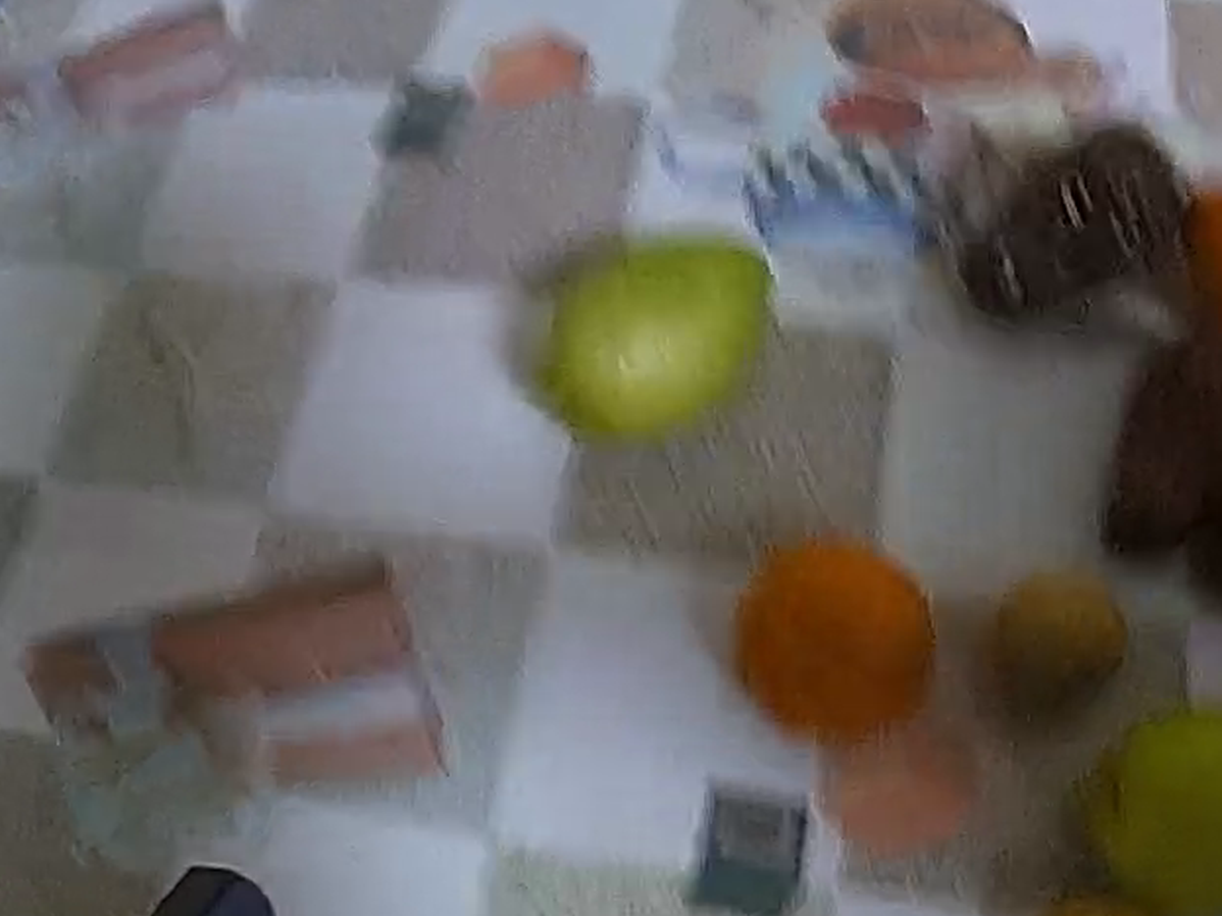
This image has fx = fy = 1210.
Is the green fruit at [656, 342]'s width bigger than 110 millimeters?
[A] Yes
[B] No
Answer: B
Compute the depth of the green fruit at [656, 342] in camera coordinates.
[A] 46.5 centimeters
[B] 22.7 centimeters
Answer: B
